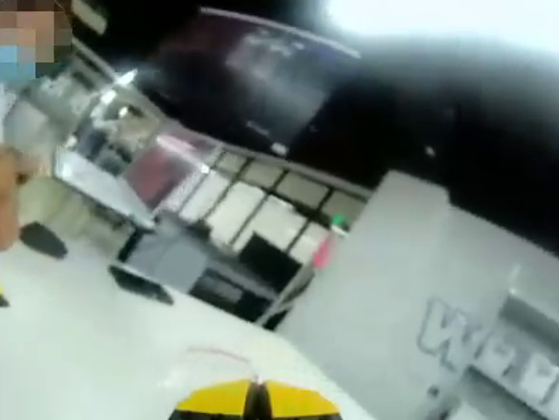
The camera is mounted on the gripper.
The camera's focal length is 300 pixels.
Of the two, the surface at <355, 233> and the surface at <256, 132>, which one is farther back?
the surface at <355, 233>
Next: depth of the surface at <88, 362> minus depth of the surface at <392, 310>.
approximately -2.3 m
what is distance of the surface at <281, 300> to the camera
approximately 2.9 m
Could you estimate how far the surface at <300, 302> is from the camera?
approximately 2.9 m
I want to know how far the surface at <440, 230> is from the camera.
approximately 2.7 m
